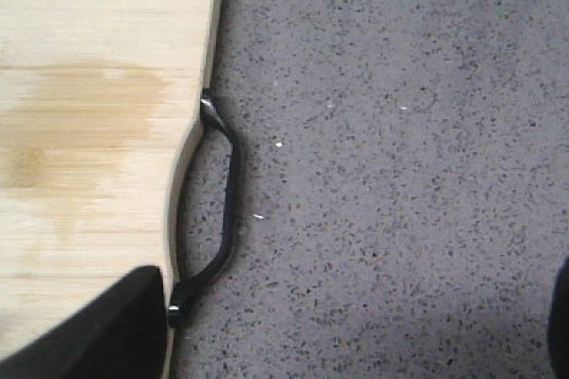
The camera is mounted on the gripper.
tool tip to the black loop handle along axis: 11.4 cm
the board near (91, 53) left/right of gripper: left
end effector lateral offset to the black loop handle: left 7.4 cm
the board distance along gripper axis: 20.1 cm
